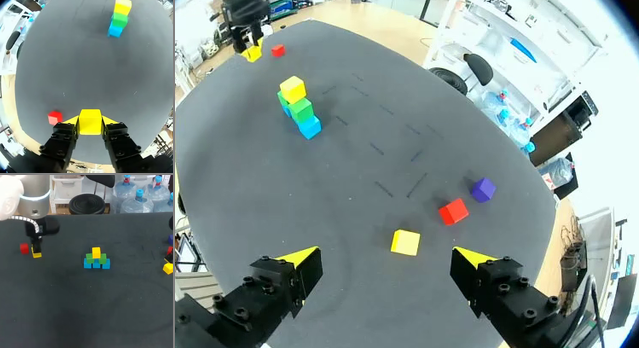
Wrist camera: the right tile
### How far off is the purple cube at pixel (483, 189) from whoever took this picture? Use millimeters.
283 millimeters

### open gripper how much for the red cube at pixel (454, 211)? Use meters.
0.041 meters

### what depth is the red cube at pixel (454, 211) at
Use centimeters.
25.9 centimeters

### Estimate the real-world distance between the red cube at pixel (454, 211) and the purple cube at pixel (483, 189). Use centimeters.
7.5 centimeters

